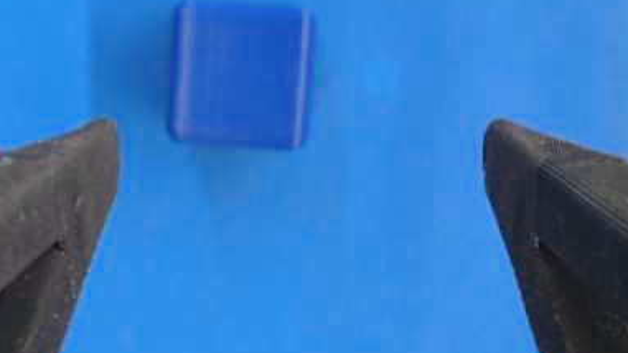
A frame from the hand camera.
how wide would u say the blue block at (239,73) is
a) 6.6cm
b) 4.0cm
b

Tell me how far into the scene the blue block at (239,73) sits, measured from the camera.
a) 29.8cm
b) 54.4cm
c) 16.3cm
a

